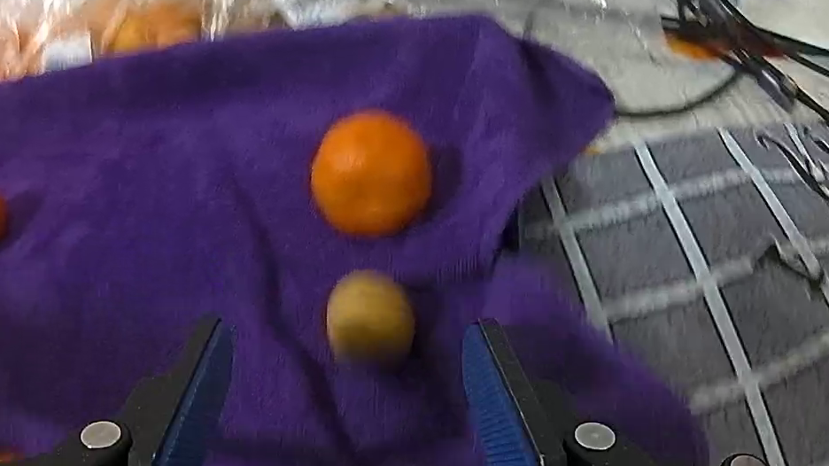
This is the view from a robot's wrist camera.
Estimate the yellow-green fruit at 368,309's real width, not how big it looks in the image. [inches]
1.0 in
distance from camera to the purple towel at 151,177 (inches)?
The camera is 9.9 in from the purple towel at 151,177.
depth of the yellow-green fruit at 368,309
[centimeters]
Depth: 15.4 cm.
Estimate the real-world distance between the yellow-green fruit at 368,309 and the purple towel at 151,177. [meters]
Estimated: 0.145 m.
